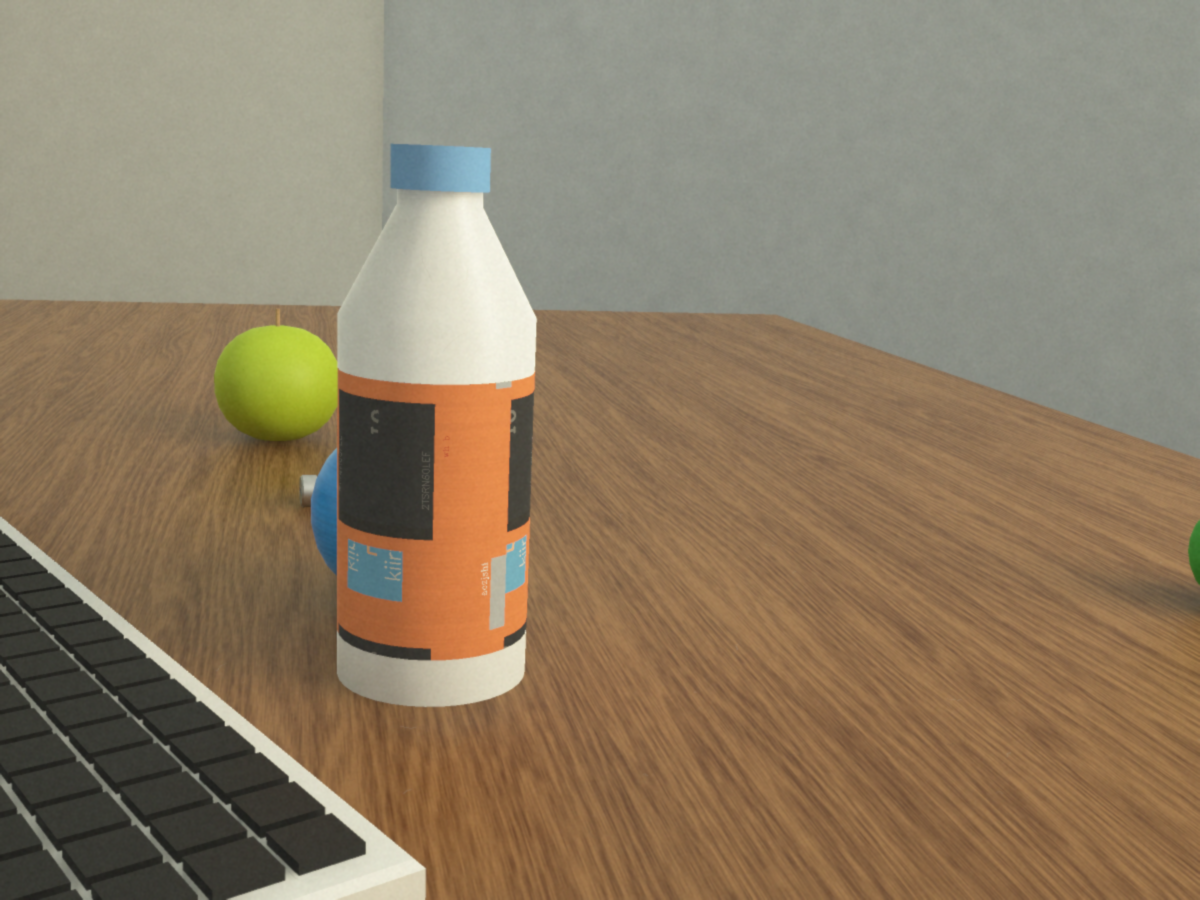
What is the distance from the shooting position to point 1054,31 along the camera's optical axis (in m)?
2.679

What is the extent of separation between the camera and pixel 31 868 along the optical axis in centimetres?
27.2

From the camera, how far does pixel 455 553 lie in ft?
1.291

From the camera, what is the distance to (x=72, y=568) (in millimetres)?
517

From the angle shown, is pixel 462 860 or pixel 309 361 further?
pixel 309 361

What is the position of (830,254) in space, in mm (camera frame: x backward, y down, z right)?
(-3056, -454, 536)

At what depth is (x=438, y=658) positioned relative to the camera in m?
0.399

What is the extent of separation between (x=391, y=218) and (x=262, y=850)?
0.629 ft

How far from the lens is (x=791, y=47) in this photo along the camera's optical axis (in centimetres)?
304.2

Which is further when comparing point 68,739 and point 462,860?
point 68,739

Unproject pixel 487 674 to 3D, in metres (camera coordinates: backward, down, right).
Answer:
(-0.408, 0.070, -0.035)

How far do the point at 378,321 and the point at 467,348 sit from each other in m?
0.027

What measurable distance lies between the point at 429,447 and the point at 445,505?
1.8 cm

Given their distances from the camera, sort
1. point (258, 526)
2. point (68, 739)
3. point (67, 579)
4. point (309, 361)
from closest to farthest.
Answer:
point (68, 739) → point (67, 579) → point (258, 526) → point (309, 361)

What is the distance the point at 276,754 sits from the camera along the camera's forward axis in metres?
0.335

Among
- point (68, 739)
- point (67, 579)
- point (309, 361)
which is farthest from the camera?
point (309, 361)

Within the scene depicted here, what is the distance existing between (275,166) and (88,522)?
3.198 metres

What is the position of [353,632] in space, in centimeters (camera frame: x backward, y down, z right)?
(-40.7, 5.6, -7.6)

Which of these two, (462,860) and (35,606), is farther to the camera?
(35,606)

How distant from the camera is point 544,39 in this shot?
11.403ft

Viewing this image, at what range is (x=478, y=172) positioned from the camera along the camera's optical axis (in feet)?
1.278

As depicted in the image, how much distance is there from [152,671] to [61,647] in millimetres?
42

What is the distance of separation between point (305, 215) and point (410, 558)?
3479mm
